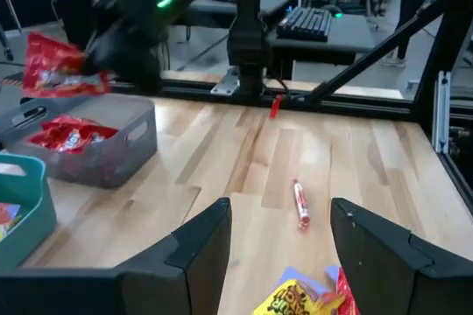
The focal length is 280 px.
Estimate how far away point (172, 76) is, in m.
0.75
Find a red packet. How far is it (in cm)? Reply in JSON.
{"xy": [52, 80], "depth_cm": 31.0}
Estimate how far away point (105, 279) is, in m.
0.04
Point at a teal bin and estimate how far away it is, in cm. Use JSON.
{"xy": [21, 189], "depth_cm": 33.7}
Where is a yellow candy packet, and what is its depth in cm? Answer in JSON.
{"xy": [293, 300], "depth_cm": 24.8}
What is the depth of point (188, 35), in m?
4.59
